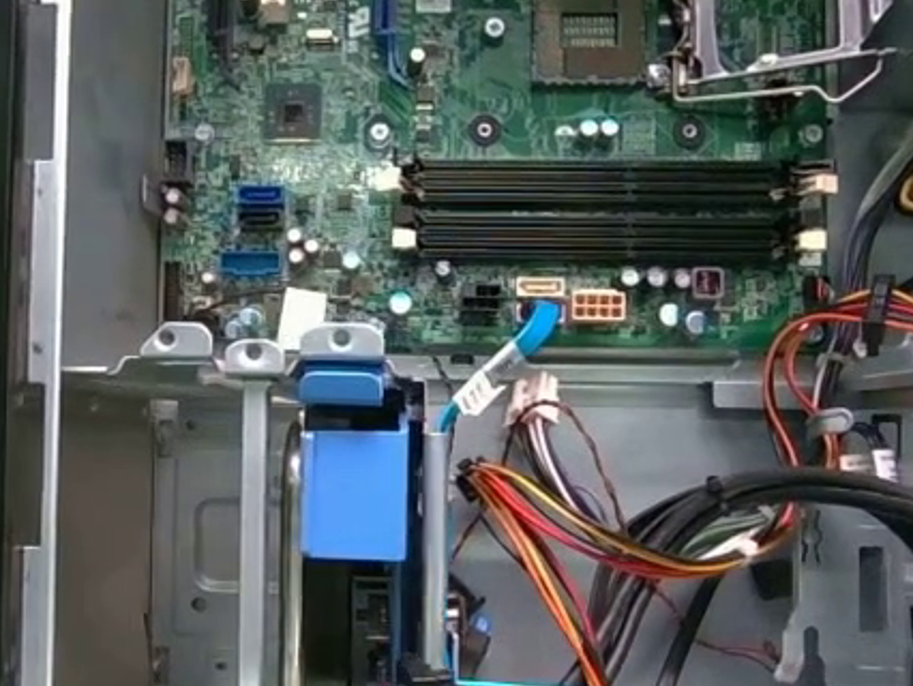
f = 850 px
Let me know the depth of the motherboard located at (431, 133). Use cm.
31.9 cm
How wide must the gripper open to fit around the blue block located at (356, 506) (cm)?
2.1 cm
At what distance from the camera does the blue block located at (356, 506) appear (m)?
0.174 m
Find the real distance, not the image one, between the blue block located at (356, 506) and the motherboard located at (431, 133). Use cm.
19.2 cm
